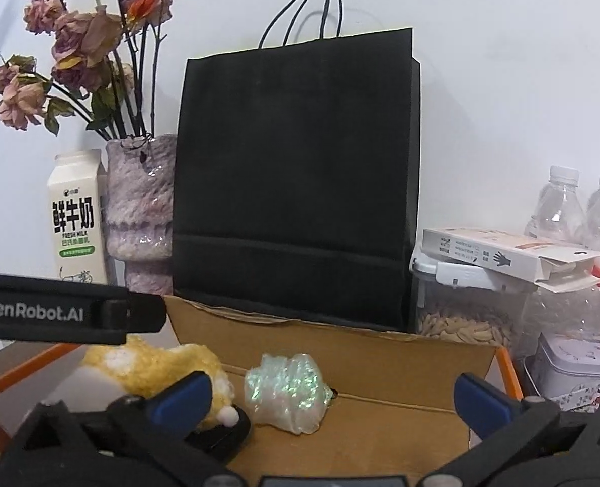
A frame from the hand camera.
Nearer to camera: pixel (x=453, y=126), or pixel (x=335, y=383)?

pixel (x=335, y=383)

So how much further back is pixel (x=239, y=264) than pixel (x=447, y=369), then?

0.101 metres

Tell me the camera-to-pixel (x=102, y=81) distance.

0.345 metres

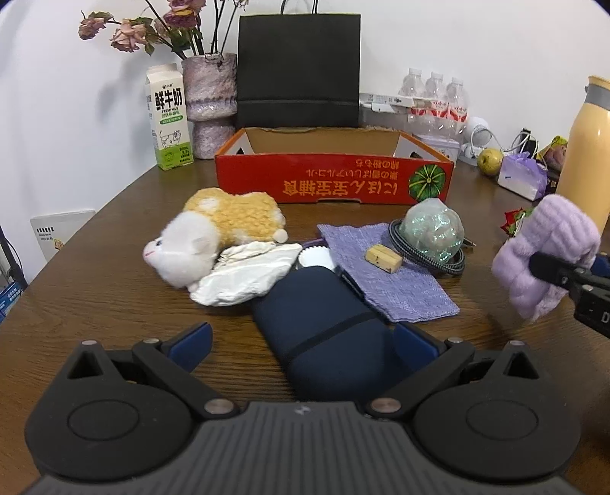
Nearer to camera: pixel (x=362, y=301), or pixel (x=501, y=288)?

pixel (x=362, y=301)

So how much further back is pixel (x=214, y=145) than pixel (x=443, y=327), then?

0.373 metres

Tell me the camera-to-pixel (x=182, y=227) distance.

0.228 metres

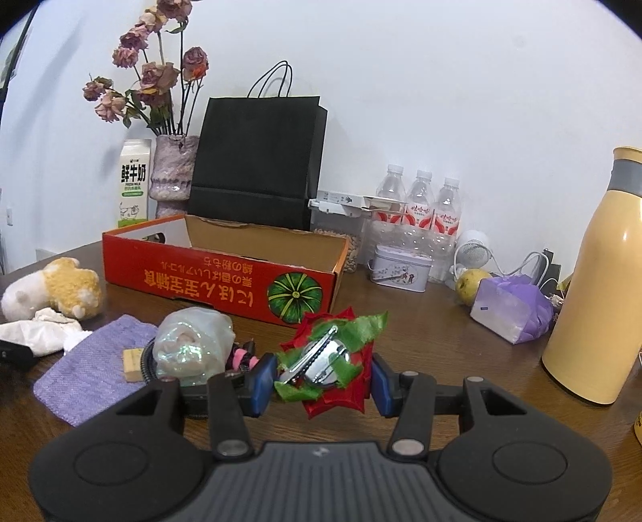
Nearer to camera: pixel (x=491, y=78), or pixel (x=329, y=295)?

pixel (x=329, y=295)

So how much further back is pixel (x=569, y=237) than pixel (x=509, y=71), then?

0.093 metres

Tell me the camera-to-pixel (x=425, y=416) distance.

0.069 metres

